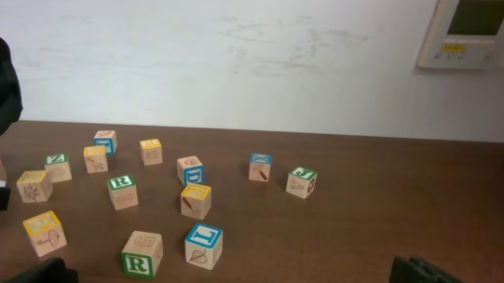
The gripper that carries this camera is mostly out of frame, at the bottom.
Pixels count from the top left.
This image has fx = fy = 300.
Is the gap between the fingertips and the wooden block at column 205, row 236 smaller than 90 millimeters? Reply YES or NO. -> NO
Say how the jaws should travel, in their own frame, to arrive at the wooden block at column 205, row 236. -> left: 12 millimeters / down: 121 millimeters / forward: 176 millimeters
